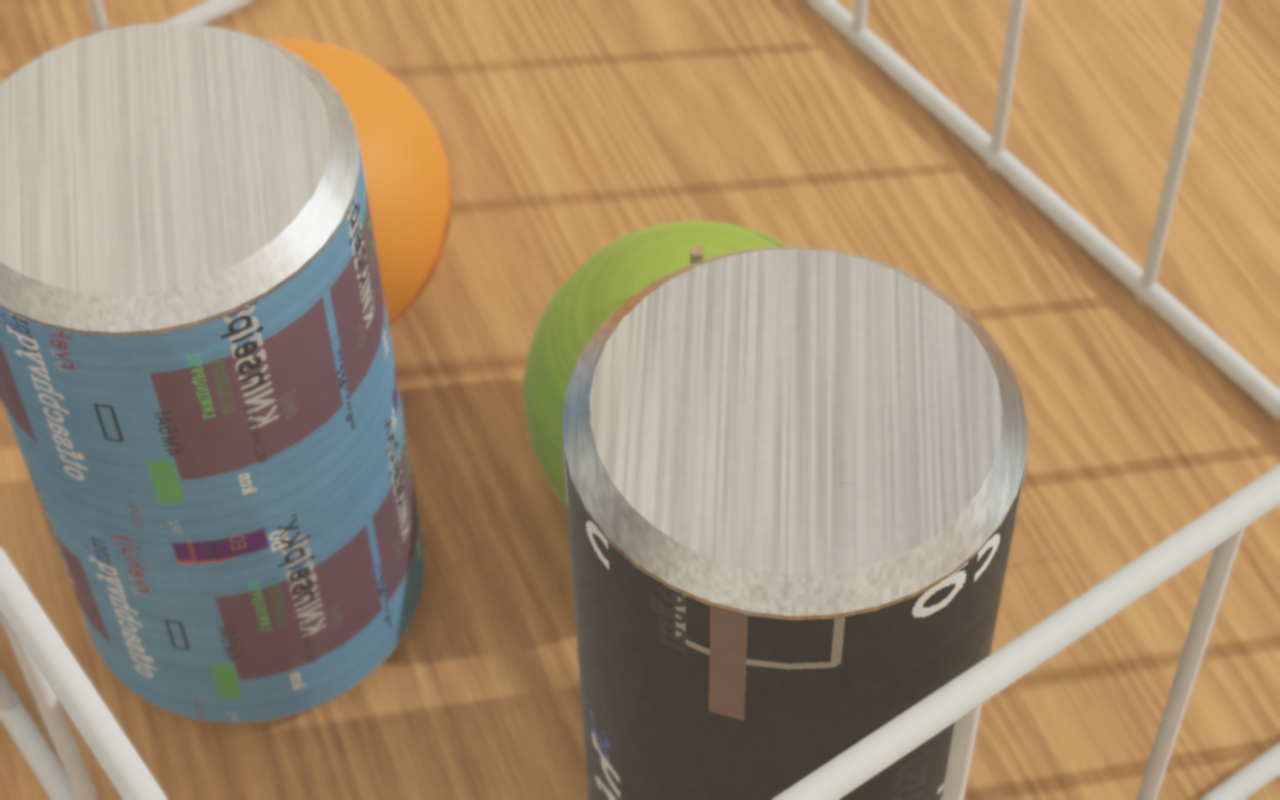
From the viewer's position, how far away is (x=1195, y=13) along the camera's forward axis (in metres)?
0.55

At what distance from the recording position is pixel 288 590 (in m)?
0.40

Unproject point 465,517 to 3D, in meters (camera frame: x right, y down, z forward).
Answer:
(-0.035, 0.023, 0.466)

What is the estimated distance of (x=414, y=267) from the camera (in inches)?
18.32

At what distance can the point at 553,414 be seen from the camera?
0.43m

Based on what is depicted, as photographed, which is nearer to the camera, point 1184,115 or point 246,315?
point 246,315

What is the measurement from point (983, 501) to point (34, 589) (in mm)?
218

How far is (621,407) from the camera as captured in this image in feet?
1.07

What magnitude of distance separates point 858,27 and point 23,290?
9.96 inches

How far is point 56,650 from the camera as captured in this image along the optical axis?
313 millimetres

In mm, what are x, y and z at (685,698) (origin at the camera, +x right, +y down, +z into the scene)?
(7, 43, 335)

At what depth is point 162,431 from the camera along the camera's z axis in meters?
0.36

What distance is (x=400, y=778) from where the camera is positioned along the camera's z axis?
0.43m

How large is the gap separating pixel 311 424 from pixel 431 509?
9.3 centimetres

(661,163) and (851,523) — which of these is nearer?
(851,523)

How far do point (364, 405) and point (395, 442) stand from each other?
23 millimetres

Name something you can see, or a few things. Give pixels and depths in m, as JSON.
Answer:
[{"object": "can", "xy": [783, 521], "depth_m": 0.315}]

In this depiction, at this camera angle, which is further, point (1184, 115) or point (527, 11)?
point (527, 11)
